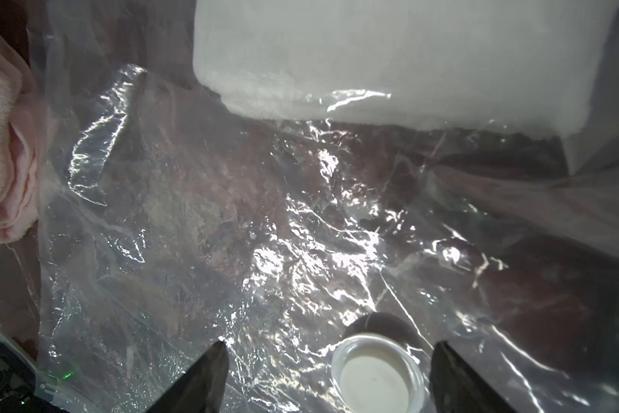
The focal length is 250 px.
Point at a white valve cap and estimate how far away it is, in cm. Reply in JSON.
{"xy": [377, 383], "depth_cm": 15.8}
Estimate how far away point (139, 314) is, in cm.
23.5
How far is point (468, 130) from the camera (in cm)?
12.4
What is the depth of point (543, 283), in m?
0.124
